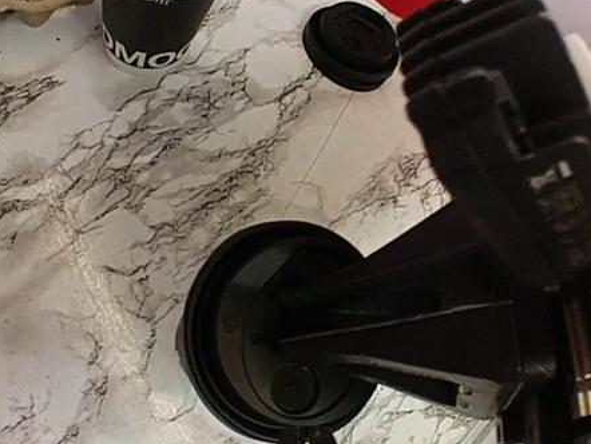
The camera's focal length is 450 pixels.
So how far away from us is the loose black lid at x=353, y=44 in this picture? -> The camera is 14.3 inches from the loose black lid at x=353, y=44.
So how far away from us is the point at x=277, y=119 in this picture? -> The camera is 13.3 inches from the point at x=277, y=119.
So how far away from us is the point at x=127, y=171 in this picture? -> The camera is 10.9 inches from the point at x=127, y=171.
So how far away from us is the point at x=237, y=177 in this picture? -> The camera is 12.2 inches from the point at x=237, y=177.
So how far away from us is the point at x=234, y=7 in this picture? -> The camera is 14.1 inches from the point at x=234, y=7.
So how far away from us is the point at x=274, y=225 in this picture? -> The camera is 6.9 inches from the point at x=274, y=225.
